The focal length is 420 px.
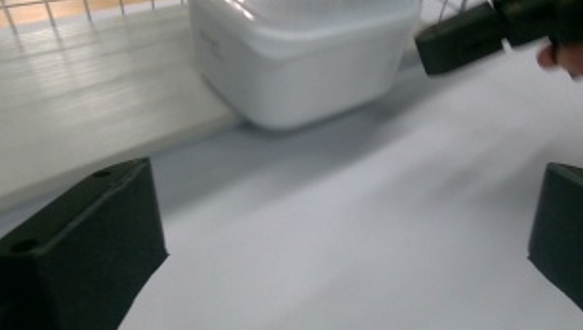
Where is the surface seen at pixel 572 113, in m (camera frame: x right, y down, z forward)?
(0.230, -0.042, 0.325)

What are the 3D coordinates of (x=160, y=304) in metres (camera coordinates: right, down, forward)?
(-0.057, 0.061, 0.181)

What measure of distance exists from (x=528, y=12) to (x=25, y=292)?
21.5cm

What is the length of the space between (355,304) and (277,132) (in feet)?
0.420

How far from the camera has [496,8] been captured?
207mm

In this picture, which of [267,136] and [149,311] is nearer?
[149,311]

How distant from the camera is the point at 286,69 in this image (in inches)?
8.72

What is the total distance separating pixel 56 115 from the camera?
246 millimetres

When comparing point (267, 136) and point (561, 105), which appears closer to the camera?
point (267, 136)

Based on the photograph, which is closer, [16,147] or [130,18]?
[16,147]

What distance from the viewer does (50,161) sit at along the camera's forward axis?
0.718ft

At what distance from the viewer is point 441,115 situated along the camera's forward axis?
0.305m

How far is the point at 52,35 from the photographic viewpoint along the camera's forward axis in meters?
0.313

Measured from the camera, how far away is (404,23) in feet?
0.798

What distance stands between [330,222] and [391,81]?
11.2 cm

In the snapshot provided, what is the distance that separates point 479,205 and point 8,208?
0.250 m

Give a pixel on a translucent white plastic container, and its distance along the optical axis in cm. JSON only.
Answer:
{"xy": [296, 39], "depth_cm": 21.0}

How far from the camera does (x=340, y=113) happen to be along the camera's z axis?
0.296 m
